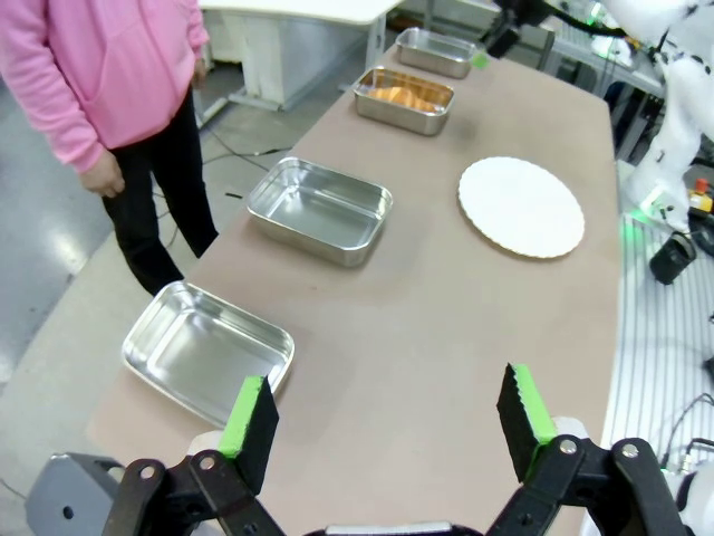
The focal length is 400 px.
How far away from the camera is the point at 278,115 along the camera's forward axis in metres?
2.19

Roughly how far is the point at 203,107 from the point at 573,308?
235.2 cm

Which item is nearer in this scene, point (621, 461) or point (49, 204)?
point (621, 461)

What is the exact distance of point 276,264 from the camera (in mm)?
546

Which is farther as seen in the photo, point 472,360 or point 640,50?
point 640,50

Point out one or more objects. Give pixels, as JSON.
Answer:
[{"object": "croissant", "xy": [402, 95]}]

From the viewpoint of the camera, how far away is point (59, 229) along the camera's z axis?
1.67 meters

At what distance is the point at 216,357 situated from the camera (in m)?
0.46

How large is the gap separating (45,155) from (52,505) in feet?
7.43

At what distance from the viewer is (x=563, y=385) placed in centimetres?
46.6

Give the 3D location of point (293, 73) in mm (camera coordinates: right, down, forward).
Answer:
(-366, -1170, 2146)

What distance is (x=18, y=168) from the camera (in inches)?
75.44

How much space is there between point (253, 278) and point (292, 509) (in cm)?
29.8

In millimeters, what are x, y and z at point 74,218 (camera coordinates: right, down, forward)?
(-1452, -286, 1713)

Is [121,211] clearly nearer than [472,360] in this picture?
No

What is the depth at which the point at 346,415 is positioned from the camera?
0.44m

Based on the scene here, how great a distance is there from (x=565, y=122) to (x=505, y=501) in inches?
31.69

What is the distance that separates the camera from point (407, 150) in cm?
69.9
